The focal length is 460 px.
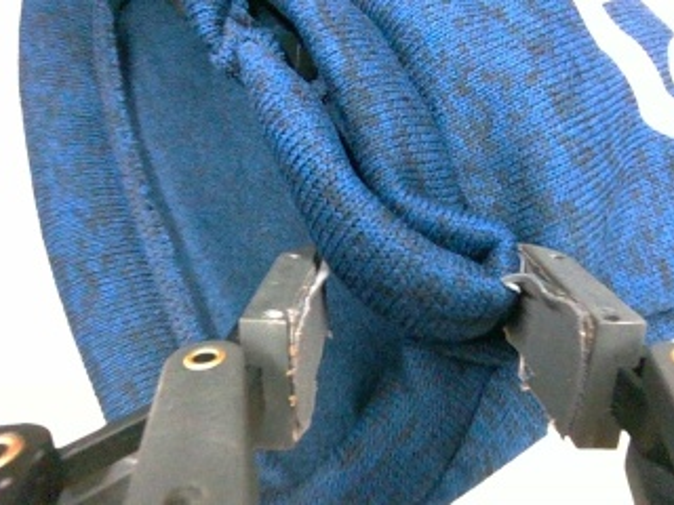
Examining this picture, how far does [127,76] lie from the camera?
16.9 centimetres

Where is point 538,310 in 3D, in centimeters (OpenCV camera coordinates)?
(3.6, 1.1, 8.0)

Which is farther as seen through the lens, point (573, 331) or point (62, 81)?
point (62, 81)

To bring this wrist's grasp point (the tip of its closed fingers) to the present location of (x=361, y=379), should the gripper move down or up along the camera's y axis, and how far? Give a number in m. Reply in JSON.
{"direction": "down", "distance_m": 0.021}

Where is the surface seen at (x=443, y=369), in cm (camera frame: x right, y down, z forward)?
(2.3, 2.5, 9.7)

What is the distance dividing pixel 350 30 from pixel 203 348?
74mm

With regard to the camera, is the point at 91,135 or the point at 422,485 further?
the point at 91,135

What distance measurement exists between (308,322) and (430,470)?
5.4 cm

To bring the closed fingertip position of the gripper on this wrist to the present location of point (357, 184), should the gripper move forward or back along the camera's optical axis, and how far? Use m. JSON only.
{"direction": "back", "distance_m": 0.025}

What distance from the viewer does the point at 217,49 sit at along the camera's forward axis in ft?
0.394

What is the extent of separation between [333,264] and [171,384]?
0.037m

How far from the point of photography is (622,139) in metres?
0.113

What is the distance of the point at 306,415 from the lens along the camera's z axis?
7.9cm

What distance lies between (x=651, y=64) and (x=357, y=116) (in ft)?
0.289

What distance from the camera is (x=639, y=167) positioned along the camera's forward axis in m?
0.115

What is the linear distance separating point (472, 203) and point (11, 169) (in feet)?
0.506

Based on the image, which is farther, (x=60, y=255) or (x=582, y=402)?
(x=60, y=255)

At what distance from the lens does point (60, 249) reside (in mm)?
128

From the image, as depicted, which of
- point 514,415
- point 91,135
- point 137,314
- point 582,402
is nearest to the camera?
point 582,402

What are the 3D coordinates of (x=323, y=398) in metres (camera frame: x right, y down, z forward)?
(-0.003, 0.033, 0.103)

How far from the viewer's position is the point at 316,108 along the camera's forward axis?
8.9 centimetres

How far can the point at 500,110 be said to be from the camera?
10.9 centimetres

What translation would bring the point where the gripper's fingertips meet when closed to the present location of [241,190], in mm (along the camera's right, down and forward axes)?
(-49, -26, 39)

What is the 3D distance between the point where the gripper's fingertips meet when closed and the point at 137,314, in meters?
0.072

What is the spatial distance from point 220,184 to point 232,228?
1.7cm

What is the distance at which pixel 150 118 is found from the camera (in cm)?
16.2

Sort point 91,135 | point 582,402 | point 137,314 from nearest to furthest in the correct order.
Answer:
point 582,402 < point 137,314 < point 91,135
